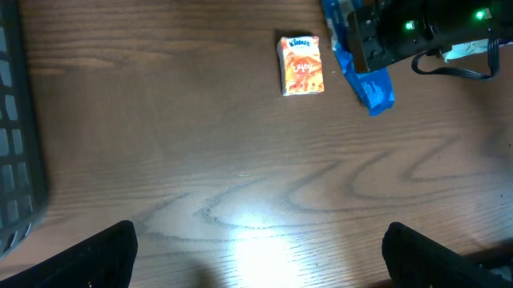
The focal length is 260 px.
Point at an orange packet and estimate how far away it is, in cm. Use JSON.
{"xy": [298, 49], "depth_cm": 33.9}
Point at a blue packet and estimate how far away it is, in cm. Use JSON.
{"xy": [371, 84], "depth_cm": 36.1}
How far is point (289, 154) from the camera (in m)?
0.371
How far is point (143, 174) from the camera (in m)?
0.341
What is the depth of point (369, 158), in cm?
39.0
